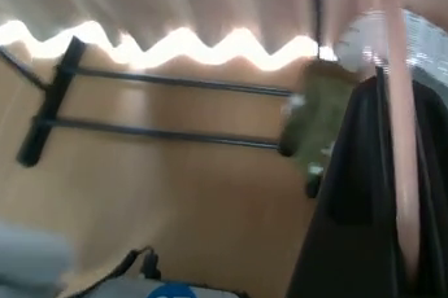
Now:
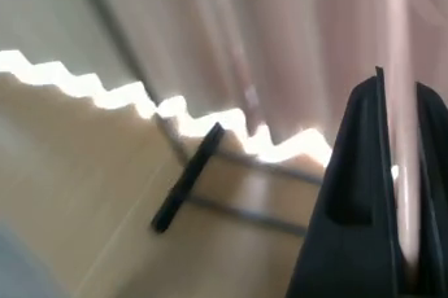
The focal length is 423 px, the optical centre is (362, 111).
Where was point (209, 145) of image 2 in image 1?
[70, 63]
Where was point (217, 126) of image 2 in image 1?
[75, 41]
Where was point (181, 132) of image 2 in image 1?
[32, 56]
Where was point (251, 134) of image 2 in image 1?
[115, 43]
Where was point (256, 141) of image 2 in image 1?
[123, 50]
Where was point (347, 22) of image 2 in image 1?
out of view
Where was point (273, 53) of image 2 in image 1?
out of view
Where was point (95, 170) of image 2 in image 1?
out of view
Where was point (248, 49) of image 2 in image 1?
out of view
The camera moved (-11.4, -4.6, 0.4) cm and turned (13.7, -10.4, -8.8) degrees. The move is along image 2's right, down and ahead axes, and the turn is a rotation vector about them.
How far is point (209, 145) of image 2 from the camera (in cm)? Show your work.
In image 1: (70, 63)
Lens distortion: too large to triangulate
Estimated depth ≈ 128.2 cm
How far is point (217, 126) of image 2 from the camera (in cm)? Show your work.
In image 1: (75, 41)
Lens distortion: too large to triangulate
Estimated depth ≈ 131.1 cm
